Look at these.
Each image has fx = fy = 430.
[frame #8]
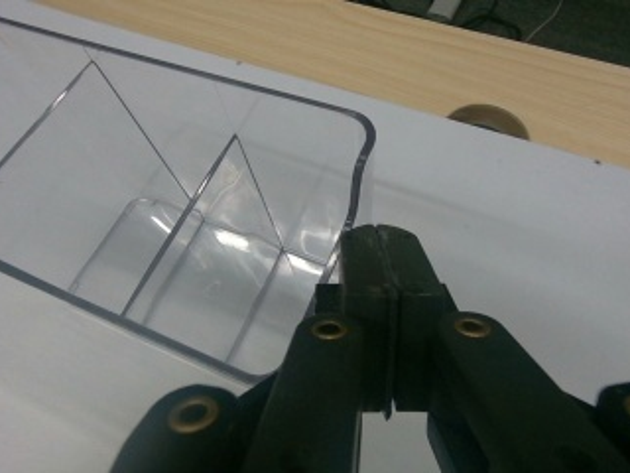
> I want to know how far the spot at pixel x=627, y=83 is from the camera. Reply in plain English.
It's 0.247 meters away.
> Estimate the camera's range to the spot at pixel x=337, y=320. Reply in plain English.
Roughly 0.075 meters.
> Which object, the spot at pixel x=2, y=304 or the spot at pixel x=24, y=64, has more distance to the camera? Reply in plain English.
The spot at pixel x=24, y=64, I'd say.
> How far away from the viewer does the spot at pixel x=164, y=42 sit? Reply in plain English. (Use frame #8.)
Roughly 0.270 meters from the viewpoint.
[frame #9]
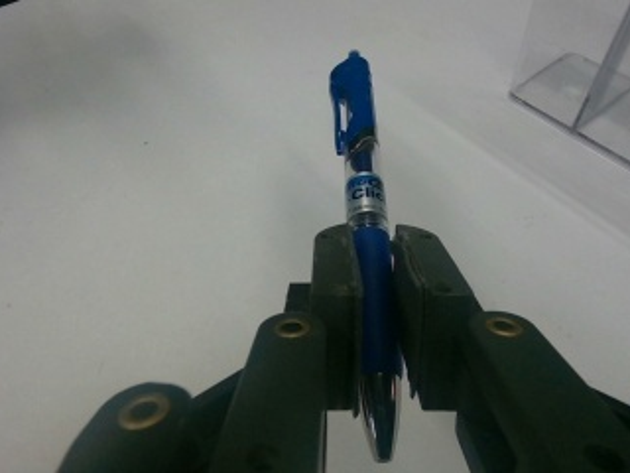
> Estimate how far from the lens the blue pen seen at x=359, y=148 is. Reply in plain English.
Around 0.115 meters.
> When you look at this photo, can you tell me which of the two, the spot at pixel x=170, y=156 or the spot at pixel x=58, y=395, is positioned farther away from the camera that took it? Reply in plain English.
The spot at pixel x=170, y=156 is the more distant one.
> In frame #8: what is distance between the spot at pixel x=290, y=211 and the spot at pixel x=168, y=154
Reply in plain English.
~0.077 meters
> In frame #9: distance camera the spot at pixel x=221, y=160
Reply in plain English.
Its depth is about 0.232 meters.
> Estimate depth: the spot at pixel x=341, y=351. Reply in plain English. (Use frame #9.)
Maybe 0.073 meters.
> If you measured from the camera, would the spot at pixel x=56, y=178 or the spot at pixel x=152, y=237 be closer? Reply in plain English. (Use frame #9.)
The spot at pixel x=152, y=237, it seems.
